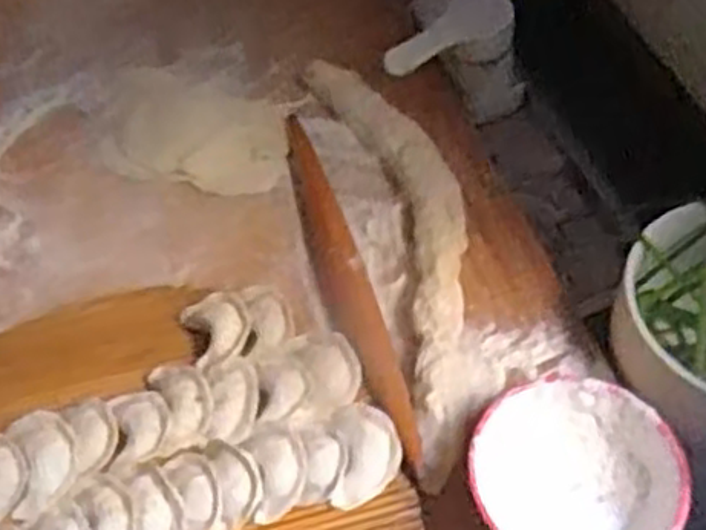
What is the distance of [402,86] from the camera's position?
739 mm

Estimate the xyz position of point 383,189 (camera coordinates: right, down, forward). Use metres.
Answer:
(0.022, -0.054, 0.711)

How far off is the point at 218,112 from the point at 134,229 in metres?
0.117

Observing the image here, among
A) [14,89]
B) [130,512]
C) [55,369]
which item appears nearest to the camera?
[130,512]

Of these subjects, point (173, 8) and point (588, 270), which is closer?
point (588, 270)

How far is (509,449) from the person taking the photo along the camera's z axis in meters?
0.553

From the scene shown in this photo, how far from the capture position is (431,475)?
57.8 cm

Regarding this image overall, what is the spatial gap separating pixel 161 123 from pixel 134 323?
0.586 ft

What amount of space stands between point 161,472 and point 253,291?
12.9 cm

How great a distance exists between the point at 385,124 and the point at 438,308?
16.8cm

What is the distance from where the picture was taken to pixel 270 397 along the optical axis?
1.955ft

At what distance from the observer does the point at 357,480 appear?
0.562 metres

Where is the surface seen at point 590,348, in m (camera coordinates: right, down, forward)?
(0.156, 0.055, 0.652)

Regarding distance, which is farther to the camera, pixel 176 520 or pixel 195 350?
pixel 195 350

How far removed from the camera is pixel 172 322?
63.2 cm

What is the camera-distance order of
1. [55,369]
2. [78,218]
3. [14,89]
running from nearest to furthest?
1. [55,369]
2. [78,218]
3. [14,89]

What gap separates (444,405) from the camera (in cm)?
58.4

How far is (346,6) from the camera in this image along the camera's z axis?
0.868m

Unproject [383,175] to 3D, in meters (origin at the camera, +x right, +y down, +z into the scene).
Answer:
(0.022, -0.065, 0.717)

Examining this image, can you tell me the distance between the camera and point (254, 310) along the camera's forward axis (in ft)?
2.040

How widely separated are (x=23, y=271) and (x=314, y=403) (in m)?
0.238

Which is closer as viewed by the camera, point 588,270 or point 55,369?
point 55,369

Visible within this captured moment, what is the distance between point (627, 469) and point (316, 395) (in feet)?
0.607
